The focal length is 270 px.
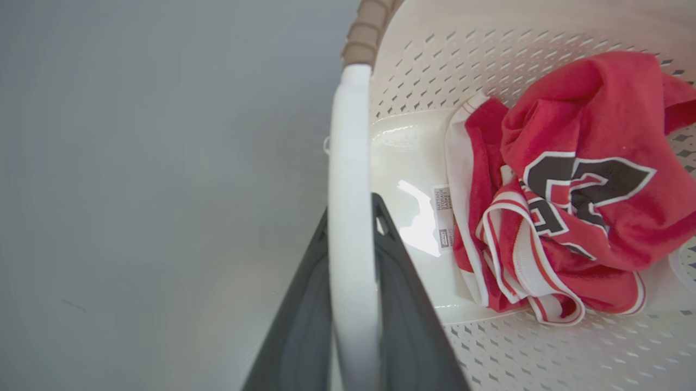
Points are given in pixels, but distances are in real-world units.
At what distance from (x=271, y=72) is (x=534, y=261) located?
0.266m

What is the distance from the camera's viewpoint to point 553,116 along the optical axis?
6.10 inches

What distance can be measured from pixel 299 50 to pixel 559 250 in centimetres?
26.9

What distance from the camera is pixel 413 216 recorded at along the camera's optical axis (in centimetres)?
23.4

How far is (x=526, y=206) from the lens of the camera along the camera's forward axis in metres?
0.178

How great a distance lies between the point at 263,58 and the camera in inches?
9.91

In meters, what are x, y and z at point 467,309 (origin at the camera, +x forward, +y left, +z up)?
(0.223, -0.103, -0.104)

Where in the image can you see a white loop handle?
(350, 163)

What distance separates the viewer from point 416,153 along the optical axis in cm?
23.5

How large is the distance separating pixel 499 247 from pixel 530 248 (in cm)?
2.1

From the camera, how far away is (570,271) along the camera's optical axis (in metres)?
0.180

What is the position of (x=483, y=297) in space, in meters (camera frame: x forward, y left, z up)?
(0.209, -0.108, -0.089)

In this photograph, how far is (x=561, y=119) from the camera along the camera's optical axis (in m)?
0.155

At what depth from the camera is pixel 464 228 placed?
0.209 m

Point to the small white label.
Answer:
[443,218]
